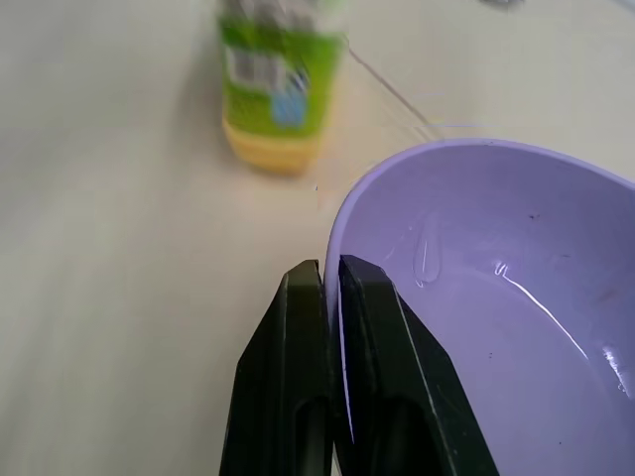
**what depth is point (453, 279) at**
Roughly 14.7 cm

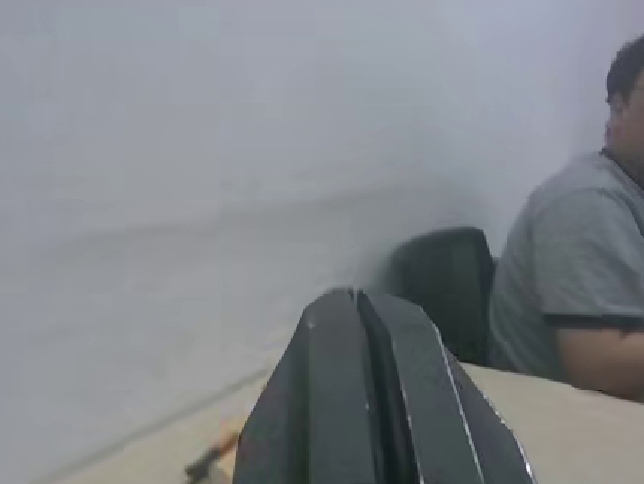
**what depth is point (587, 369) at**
Roughly 85.0 cm

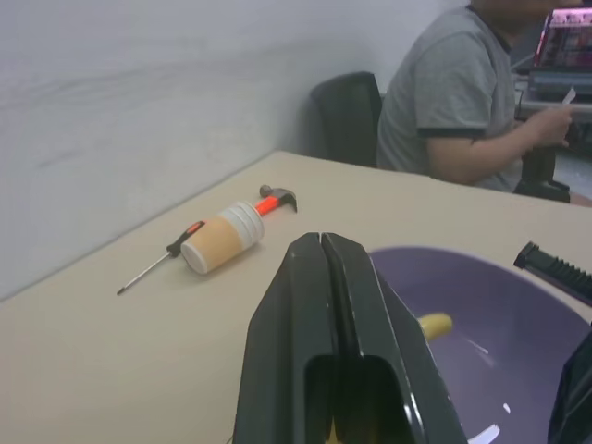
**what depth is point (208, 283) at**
Roughly 46.1 cm

